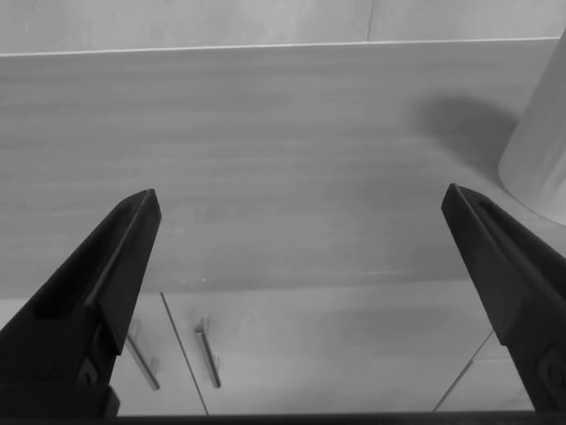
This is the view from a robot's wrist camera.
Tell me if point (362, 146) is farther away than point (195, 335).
yep
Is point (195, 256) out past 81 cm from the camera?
nope
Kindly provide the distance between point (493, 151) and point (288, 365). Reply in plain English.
40.9 cm or so.
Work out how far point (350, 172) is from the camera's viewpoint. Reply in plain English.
Roughly 49.1 cm from the viewpoint.
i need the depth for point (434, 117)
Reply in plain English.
Point (434, 117) sits about 59.8 cm away.
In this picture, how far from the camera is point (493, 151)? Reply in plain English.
Looks like 52.8 cm.
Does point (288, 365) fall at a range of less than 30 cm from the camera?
nope
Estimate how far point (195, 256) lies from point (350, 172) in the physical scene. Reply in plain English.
It comes to 22.5 cm.
